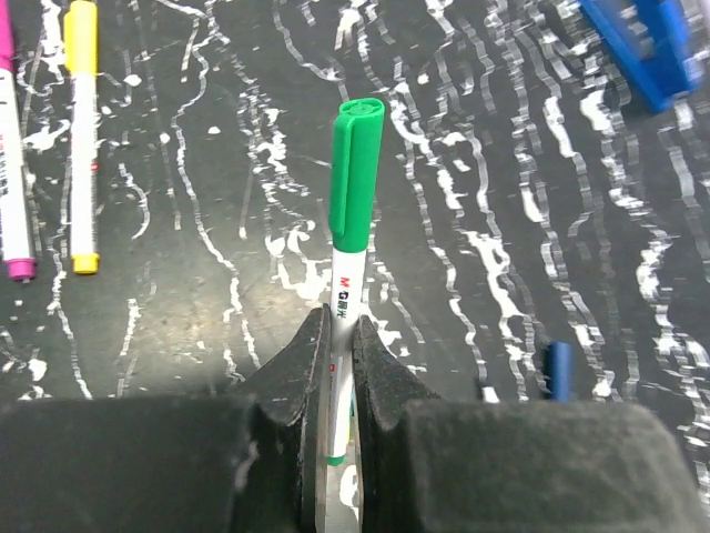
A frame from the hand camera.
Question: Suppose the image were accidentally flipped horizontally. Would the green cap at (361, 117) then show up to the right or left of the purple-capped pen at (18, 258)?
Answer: Left

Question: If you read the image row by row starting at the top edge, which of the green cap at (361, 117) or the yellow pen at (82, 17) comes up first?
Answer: The yellow pen

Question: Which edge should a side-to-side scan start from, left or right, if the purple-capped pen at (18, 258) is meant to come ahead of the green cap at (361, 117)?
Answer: Left

